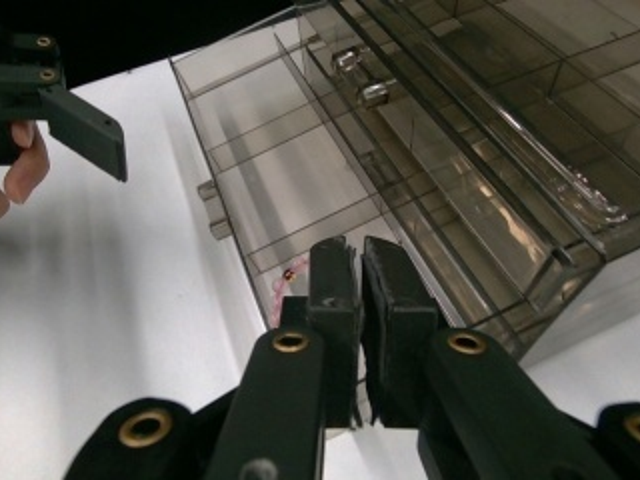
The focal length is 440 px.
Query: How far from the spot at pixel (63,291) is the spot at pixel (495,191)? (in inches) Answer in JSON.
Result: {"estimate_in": 9}
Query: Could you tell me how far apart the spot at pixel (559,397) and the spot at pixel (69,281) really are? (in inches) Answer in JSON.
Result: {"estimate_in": 10}
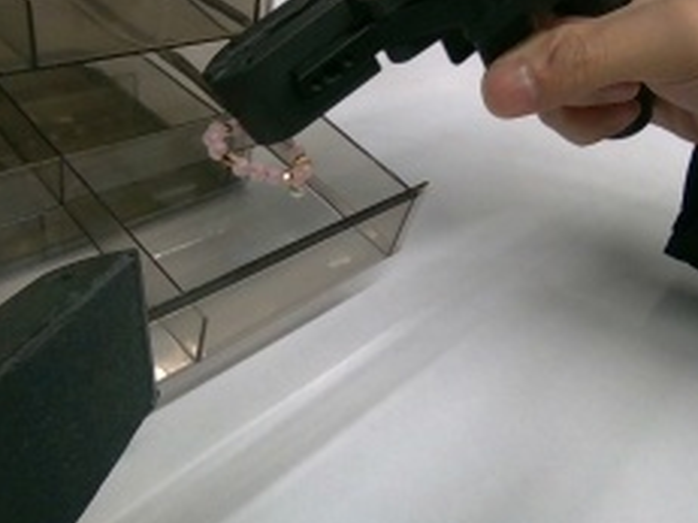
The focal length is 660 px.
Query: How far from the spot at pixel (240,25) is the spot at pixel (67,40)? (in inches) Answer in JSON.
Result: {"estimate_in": 2}
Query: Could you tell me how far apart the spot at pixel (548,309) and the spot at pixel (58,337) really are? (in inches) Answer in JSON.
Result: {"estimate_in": 9}
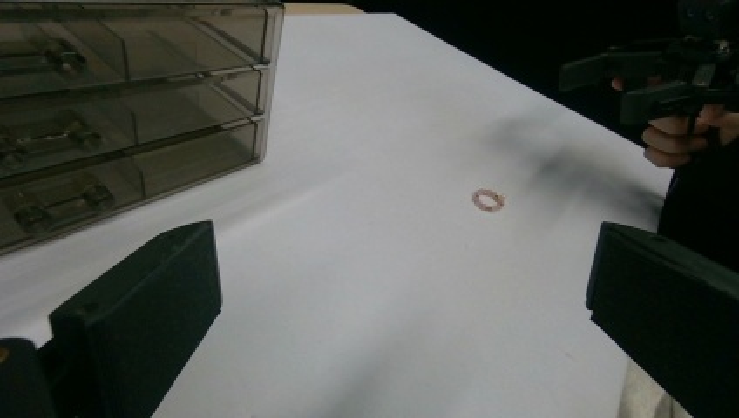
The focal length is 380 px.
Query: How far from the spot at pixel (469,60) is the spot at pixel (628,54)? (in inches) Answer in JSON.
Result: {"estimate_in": 11}
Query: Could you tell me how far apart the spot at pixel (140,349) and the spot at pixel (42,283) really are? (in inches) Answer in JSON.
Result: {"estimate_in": 6}
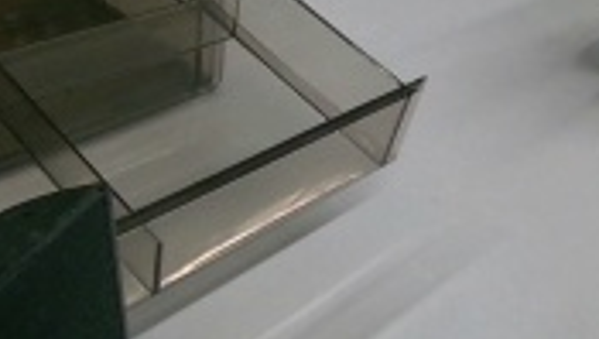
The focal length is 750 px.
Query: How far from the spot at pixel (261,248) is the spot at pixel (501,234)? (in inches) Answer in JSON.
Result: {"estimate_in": 3}
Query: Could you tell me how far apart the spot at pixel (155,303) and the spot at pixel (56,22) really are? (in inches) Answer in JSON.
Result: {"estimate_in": 3}
